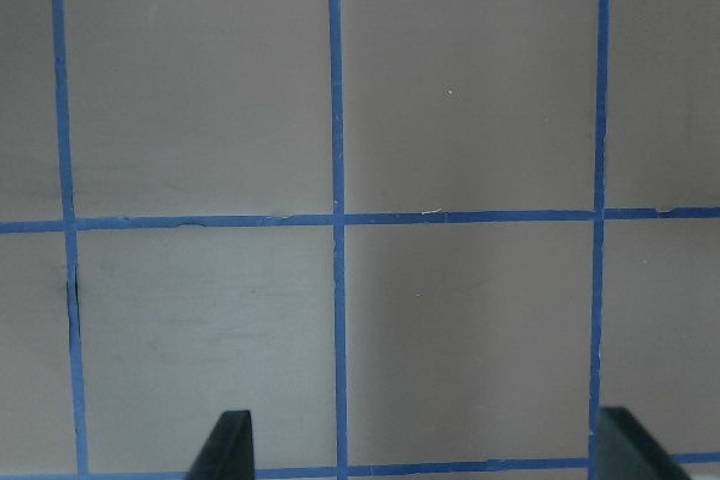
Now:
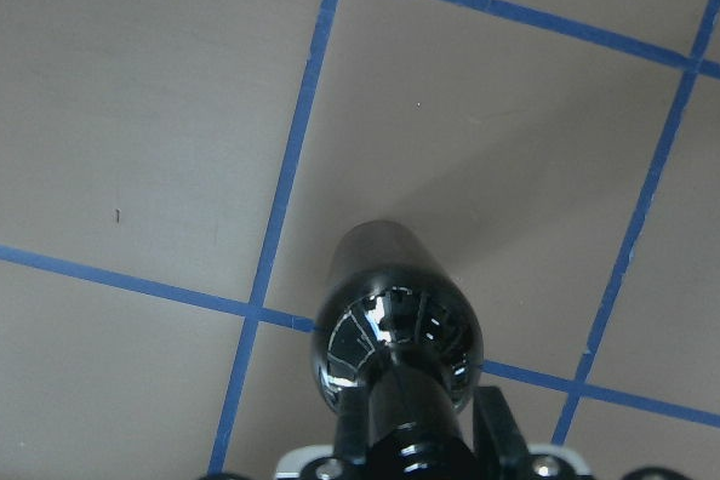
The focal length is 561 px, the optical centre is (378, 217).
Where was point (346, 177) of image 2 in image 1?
[382, 358]
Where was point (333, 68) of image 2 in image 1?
[353, 288]
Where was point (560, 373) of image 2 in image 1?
[577, 454]
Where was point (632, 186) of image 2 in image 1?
[584, 307]
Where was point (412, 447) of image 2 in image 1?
out of view
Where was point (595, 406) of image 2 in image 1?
hidden
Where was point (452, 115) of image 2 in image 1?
[443, 296]
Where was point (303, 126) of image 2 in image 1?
[343, 332]
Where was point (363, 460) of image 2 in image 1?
on the gripper
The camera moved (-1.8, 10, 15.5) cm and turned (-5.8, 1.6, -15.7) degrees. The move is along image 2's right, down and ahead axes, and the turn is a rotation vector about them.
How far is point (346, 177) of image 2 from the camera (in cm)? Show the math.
In image 1: (382, 358)
Lens distortion: small
Without the rotation = (382, 358) rotated by (5.8, -1.6, 15.7) degrees = (337, 294)
Disparity in y = 294 − 177 = 117 px
Pixels from centre = 294 − 217 = 77 px
Depth = (focal length × move down − pixels from centre × move ahead) ÷ disparity = (561 × 10 − 77 × 15.5) ÷ 117 = (5610 − 1193.5) ÷ 117 = 4416.5 ÷ 117 = 37.7 cm
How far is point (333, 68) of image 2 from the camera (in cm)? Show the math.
In image 1: (353, 288)
Lens distortion: small
Without the rotation = (353, 288) rotated by (5.8, -1.6, 15.7) degrees = (327, 220)
Disparity in y = 220 − 68 = 152 px
Pixels from centre = 220 − 217 = 3 px
Depth = (focal length × move down − pixels from centre × move ahead) ÷ disparity = (561 × 10 − 3 × 15.5) ÷ 152 = (5610 − 46.5) ÷ 152 = 5563.5 ÷ 152 = 36.6 cm
